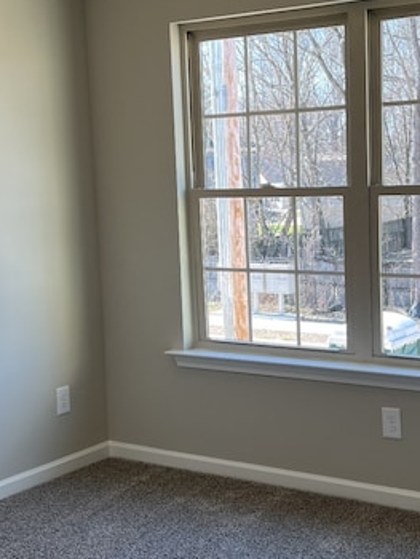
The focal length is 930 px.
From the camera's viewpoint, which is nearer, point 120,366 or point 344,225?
point 344,225

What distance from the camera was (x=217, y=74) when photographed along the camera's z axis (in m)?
4.22

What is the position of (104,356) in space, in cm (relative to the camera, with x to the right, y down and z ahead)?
(-52, 39, 463)

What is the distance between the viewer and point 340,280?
155 inches

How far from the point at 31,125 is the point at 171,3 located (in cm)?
83

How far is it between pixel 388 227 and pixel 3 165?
66.5 inches

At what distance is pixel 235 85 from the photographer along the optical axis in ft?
13.7

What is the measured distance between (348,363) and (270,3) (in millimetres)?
1544

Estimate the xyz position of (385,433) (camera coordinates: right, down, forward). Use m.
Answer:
(0.73, 0.64, 3.78)

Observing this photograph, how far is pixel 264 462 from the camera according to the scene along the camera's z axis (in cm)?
415

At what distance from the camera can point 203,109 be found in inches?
169

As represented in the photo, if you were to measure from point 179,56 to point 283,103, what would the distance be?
1.89 ft

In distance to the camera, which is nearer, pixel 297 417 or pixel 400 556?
pixel 400 556

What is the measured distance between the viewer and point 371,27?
3727 millimetres

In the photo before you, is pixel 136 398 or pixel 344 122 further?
pixel 136 398

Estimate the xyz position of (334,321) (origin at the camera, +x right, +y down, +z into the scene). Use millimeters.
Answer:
(541, 185, 3987)

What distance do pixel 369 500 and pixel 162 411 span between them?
1.13 meters

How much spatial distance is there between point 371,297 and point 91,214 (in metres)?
1.48

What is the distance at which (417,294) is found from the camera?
12.3 feet

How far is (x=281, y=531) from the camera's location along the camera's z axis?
3579 millimetres

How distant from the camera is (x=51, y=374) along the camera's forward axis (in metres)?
4.36
